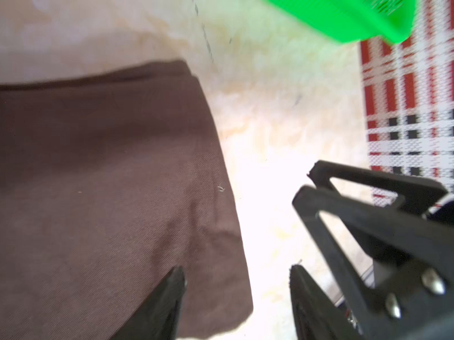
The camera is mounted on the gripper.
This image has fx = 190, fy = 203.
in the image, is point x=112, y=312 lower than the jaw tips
yes
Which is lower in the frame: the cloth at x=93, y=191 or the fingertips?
the fingertips
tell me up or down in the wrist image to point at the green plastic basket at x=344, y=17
up
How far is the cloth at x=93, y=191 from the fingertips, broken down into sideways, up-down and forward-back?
left: 113 millimeters, then up: 4 millimeters, then forward: 64 millimeters
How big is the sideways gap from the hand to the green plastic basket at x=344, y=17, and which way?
right: 160 millimeters
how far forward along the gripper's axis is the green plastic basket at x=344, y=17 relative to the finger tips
283 millimeters
